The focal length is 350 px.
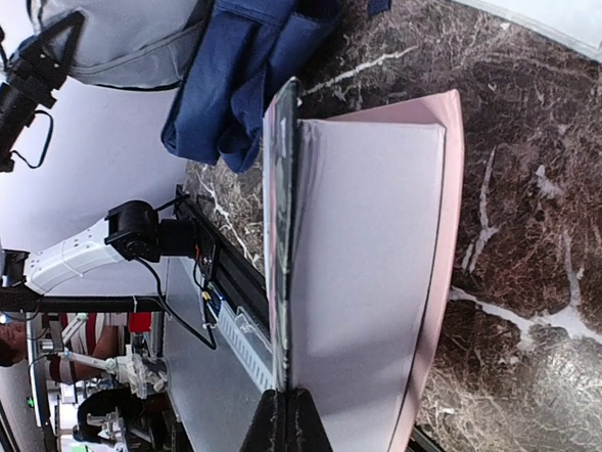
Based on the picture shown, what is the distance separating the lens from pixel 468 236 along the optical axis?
18.6 cm

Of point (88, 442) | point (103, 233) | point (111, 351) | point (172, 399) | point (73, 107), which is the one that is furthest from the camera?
point (88, 442)

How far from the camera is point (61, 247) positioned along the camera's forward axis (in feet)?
1.580

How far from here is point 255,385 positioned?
38.7 cm

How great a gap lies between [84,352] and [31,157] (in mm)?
1135

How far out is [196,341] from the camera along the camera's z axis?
578mm

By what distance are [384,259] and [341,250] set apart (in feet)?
0.045

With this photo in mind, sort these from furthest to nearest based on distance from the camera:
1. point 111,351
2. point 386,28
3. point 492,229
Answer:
point 111,351 > point 386,28 > point 492,229

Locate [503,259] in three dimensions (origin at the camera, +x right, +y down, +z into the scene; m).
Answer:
(0.109, 0.018, 0.166)

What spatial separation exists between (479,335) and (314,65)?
10.82 inches

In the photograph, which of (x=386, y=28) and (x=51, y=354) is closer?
(x=386, y=28)

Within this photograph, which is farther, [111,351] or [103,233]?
[111,351]

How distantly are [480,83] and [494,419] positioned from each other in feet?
0.633

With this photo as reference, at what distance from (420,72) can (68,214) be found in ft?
2.346

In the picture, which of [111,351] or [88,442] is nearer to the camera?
[111,351]

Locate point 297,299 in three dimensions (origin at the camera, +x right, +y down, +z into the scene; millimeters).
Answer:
(-1, 19, 89)

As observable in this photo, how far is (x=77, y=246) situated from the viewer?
1.557ft

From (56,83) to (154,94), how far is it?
0.352 m

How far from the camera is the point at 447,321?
0.193 metres

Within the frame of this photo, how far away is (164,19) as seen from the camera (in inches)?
13.01

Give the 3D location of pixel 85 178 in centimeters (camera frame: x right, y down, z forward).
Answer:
(-44.7, -9.9, 62.7)

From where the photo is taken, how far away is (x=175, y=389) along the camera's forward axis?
734mm

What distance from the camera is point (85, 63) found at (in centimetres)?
32.8
